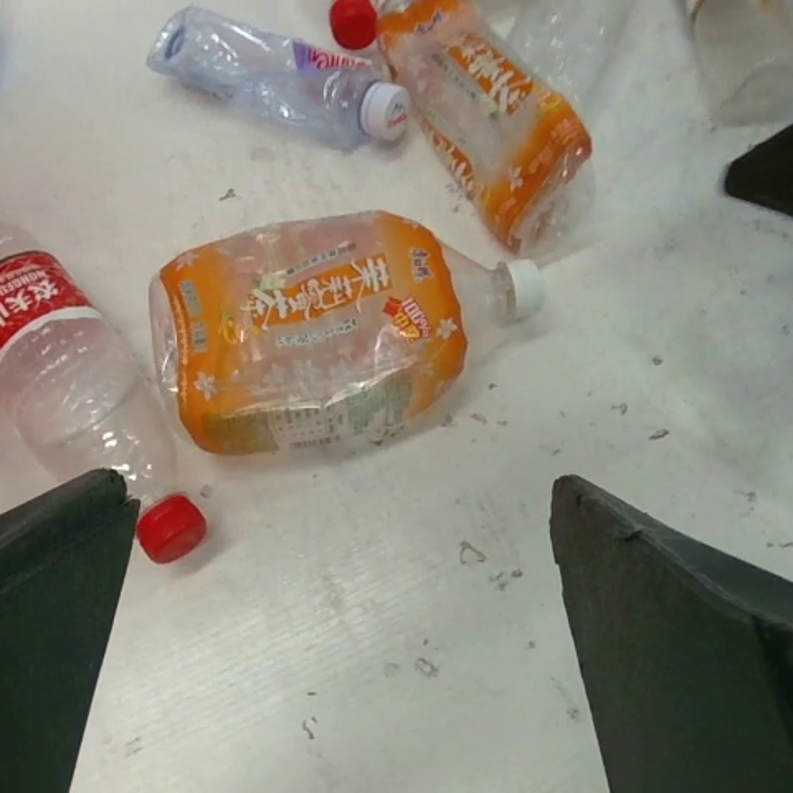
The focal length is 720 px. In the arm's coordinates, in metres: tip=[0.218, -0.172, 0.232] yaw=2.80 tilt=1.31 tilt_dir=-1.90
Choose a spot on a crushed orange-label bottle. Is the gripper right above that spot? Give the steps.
Crushed orange-label bottle: at (508, 136)
Spot straight below the gripper: (370, 625)
Error right in the picture: about 0.075 m
Error up in the picture: about 0.251 m
Picture right, in the arm's axes = (cos(yaw), sin(yaw)) = (cos(2.80), sin(2.80)) = (-0.942, 0.335)
Picture up, in the arm's axes = (-sin(yaw), cos(yaw)) = (-0.335, -0.942)
Move = error right * picture right + error up * picture up = 0.075 * (-0.942, 0.335) + 0.251 * (-0.335, -0.942) = (-0.155, -0.211) m
Goal = tip + move = (0.218, -0.172) + (-0.155, -0.211) = (0.063, -0.383) m
Distance to move = sqrt((-0.155)^2 + (-0.211)^2) = 0.262 m
Lined up (within 0.02 m)? 0.262 >= 0.02, so no
